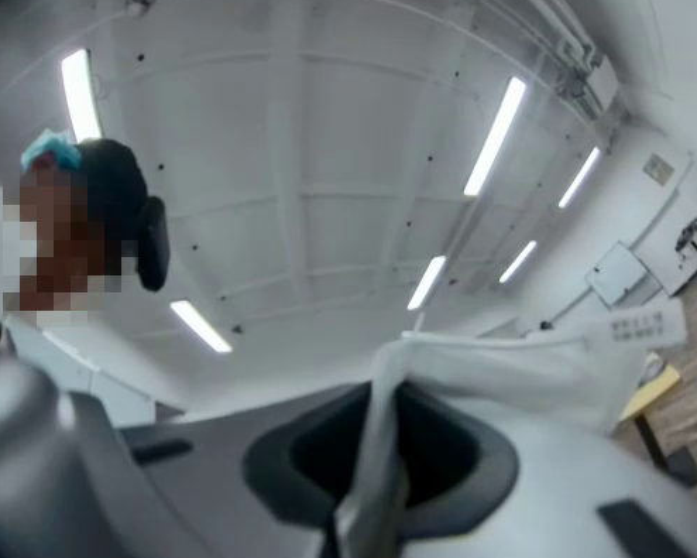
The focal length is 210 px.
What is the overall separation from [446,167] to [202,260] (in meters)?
3.697

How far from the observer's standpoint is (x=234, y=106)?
1648 millimetres

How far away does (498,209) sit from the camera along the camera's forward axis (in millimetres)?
3248

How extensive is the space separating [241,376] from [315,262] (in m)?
2.628

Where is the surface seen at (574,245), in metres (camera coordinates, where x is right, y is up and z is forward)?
(5.010, 0.787, 3.096)

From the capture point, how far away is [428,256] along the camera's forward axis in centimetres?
401.5

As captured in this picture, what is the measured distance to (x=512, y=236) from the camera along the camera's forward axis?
3.908 metres

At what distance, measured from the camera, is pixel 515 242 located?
13.215 ft

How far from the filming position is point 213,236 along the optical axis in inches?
104.68

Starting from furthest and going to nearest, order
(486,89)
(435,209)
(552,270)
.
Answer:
(552,270) > (435,209) > (486,89)

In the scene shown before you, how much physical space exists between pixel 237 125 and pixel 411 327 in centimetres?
466.4

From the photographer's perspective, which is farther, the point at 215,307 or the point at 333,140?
the point at 215,307

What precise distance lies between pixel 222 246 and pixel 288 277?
3.879ft

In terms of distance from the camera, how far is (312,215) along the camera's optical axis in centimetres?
288.3

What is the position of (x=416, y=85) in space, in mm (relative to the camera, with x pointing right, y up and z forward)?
(649, 2126, 1751)

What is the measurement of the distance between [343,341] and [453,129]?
4.158 metres

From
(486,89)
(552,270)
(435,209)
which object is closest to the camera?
(486,89)

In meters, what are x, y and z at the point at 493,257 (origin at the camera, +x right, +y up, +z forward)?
(3.537, 0.535, 4.452)

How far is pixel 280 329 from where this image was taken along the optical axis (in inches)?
174.71

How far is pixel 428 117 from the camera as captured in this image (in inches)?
79.41

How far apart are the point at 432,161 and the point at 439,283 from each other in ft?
9.075

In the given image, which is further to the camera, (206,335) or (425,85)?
(206,335)
